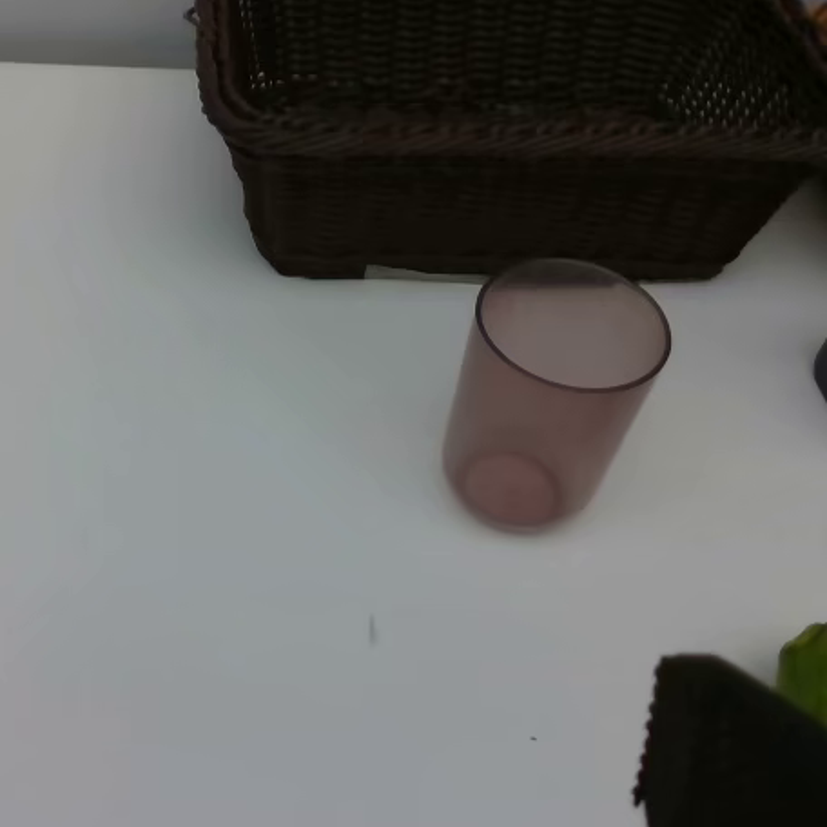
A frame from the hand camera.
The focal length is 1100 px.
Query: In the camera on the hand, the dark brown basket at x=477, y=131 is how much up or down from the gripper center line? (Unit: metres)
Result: up 0.010 m
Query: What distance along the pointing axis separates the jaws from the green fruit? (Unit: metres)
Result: about 0.225 m
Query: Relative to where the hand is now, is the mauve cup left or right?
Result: right
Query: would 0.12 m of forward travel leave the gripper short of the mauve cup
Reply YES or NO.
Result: YES
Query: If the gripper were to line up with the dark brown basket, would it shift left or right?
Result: right
